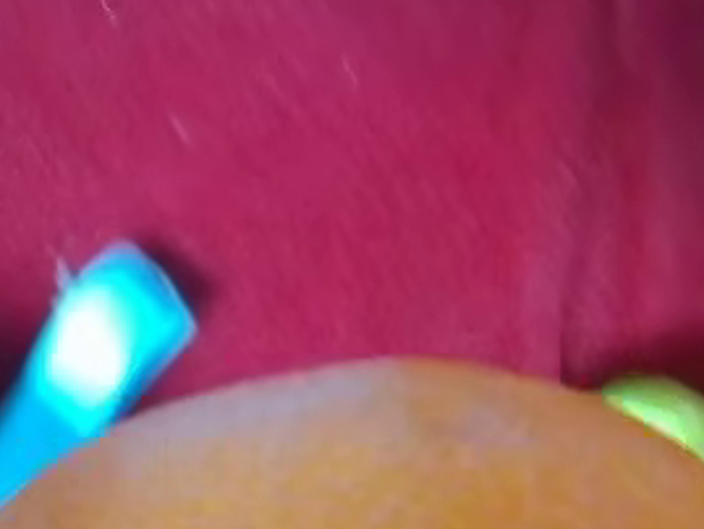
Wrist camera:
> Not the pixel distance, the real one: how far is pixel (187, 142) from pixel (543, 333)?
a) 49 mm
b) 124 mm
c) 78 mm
c) 78 mm
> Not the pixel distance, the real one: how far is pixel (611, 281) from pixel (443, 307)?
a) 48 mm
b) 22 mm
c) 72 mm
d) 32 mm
d) 32 mm
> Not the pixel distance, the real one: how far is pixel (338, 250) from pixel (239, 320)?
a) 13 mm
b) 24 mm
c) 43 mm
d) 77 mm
b) 24 mm
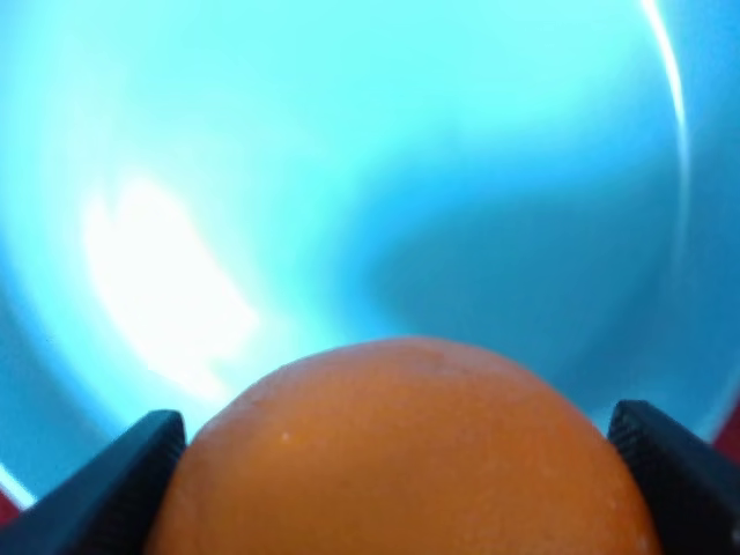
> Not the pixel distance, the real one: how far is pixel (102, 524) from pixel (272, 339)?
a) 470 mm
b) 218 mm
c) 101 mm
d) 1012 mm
c) 101 mm
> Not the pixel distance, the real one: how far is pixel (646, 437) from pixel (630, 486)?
10 mm
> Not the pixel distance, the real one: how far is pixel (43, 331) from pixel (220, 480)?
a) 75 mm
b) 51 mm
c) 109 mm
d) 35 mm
c) 109 mm
